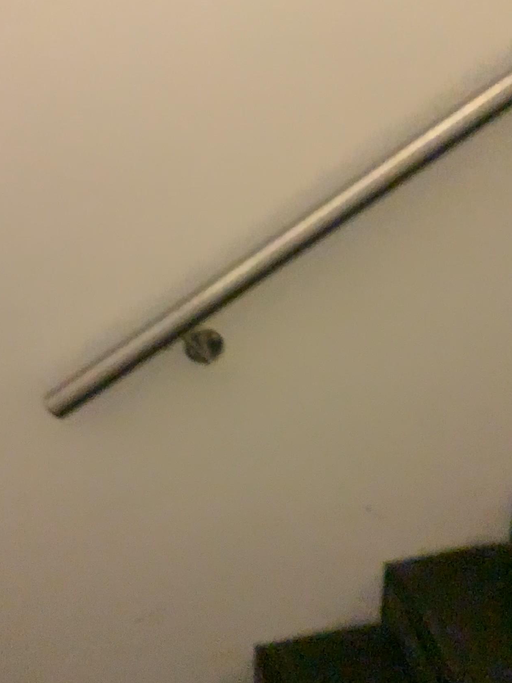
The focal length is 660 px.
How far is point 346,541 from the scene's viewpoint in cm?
131

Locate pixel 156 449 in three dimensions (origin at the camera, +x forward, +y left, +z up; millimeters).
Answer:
(1096, 164, -177)

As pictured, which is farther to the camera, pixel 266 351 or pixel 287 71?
pixel 266 351

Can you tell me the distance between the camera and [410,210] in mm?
987

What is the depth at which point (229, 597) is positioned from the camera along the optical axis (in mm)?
1304

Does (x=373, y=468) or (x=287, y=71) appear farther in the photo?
(x=373, y=468)

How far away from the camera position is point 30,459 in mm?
1053

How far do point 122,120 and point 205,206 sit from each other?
0.16 metres

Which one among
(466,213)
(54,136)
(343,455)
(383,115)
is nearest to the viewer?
(54,136)

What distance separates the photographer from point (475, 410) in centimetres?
122

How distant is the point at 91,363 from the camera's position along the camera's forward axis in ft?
3.10

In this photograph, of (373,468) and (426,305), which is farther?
(373,468)

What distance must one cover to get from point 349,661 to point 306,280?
79cm

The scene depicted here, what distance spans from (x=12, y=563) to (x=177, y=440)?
36cm

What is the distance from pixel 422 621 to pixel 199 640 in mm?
444

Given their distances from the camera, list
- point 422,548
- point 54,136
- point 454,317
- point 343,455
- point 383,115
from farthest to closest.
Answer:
point 422,548
point 343,455
point 454,317
point 383,115
point 54,136

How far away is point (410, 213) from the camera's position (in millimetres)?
990

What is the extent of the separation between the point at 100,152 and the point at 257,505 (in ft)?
2.21

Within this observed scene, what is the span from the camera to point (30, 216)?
2.87ft

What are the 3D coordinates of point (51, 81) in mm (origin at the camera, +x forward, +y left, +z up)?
(804, 249, 317)

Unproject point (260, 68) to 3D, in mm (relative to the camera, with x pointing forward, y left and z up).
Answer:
(846, -6, 351)

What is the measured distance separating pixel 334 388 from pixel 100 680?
762 mm

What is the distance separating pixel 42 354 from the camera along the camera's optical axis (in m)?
0.97
